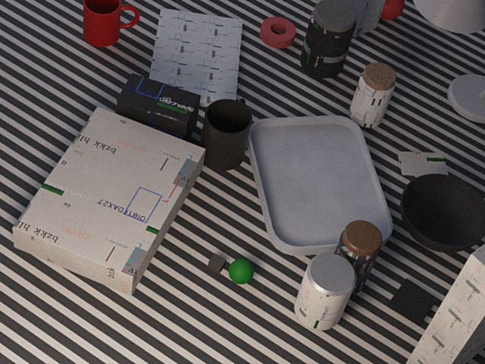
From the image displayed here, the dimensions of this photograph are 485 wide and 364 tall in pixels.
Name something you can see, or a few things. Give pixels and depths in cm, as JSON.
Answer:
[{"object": "can", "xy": [324, 291], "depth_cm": 132.3}, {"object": "book", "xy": [198, 54], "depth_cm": 172.8}]

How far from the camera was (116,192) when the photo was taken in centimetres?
144.8

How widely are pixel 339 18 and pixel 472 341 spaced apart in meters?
0.652

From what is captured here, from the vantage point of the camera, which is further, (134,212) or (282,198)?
(282,198)

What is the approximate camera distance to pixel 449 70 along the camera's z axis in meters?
1.811

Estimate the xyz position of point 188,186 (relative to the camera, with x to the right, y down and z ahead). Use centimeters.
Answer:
(-8.9, 0.8, 150.7)

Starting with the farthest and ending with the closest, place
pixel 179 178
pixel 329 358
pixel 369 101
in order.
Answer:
pixel 369 101, pixel 179 178, pixel 329 358

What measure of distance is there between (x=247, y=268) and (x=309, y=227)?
6.35 inches

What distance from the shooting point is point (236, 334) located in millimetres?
1383

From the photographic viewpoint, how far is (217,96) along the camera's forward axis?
5.469ft

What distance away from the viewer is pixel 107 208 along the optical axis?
1426mm

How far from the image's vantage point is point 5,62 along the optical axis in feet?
5.447

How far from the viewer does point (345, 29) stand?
65.04 inches

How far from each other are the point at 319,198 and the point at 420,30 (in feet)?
1.681

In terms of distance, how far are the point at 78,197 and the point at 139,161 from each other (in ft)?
0.395

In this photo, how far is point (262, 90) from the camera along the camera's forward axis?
1706mm

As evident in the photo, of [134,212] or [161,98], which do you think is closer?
[134,212]

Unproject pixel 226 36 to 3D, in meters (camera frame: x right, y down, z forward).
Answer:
(-0.031, -0.279, 1.768)
